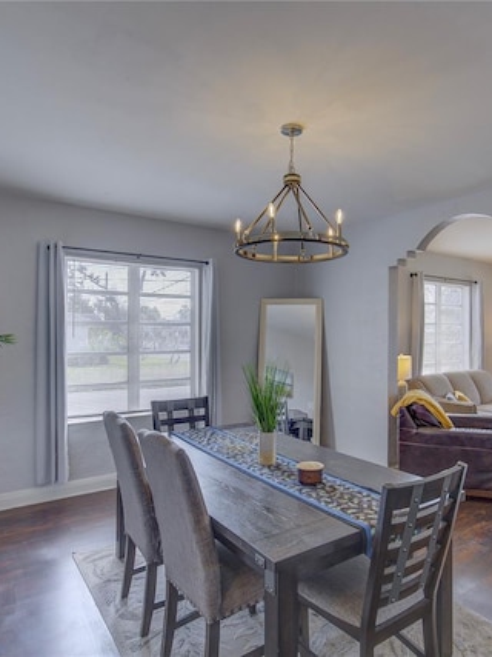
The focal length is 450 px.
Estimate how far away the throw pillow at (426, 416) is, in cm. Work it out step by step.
Endpoints: (407, 406), (441, 427)
Actual size ≈ 35.9 cm
Apparent size = sqrt((441 - 407)^2 + (427 - 406)^2) = 40 px
Distance from the camera = focal length * actual size / apparent size = 450 * 35.9 / 40 = 403.9 cm
